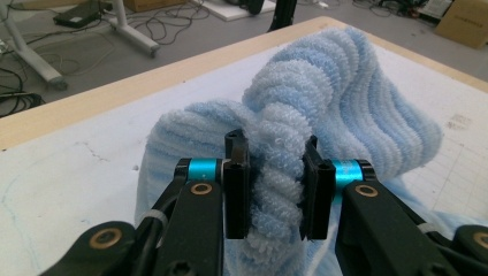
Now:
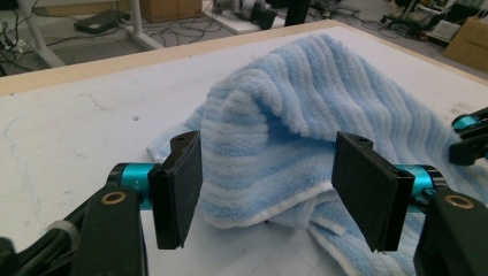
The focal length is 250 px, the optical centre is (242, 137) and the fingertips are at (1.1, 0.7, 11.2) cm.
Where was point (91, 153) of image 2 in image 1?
[95, 217]
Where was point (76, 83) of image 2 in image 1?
[70, 127]
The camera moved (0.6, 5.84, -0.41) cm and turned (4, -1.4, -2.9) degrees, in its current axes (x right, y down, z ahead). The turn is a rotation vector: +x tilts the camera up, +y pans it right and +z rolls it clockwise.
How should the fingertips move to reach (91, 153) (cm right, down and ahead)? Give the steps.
In image 1: (95, 217)
Lens distortion: small
Corrected for the turn = (95, 217) rotated by (-4, 1.4, 2.9) degrees = (95, 228)
Shift in y = 228 - 153 = 75 px
Pixels from centre = 228 - 137 = 91 px
Depth = (focal length × move down - pixels from centre × move ahead) / shift = (250 × 5.84 - 91 × (-0.41)) / 75 = (1460 - (-37.31)) / 75 = 1497.31 / 75 = 20.0 cm
Right of the camera = (x - centre x) × depth / focal length = (91 - 242) × 20.0 / 250 = -12.1 cm
Down from the camera = (y - centre y) × depth / focal length = (153 - 137) × 20.0 / 250 = 1.3 cm
From the fingertips = (right, down, depth) - fingertips = (-12.1, 1.3, 20.0) - (1.1, 0.7, 11.2) = (-13.2, 0.6, 8.8) cm
Between the fingers? no
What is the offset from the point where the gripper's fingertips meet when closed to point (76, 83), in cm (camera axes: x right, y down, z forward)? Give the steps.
In image 1: (70, 127)
Lens distortion: small
Corrected for the turn = (70, 127) rotated by (-4, 1.4, 2.9) degrees = (79, 136)
Shift in y = 136 - 83 = 53 px
Pixels from centre = 136 - 137 = -1 px
Depth = (focal length × move down - pixels from centre × move ahead) / shift = (250 × 5.84 - (-1) × (-0.41)) / 53 = (1460 - 0.41) / 53 = 1459.59 / 53 = 27.5 cm
Right of the camera ≈ -18.5 cm
Down from the camera ≈ -6.0 cm
From the fingertips = (right, down, depth) - fingertips = (-18.5, -6.0, 27.5) - (1.1, 0.7, 11.2) = (-19.6, -6.7, 16.3) cm
Between the fingers? no
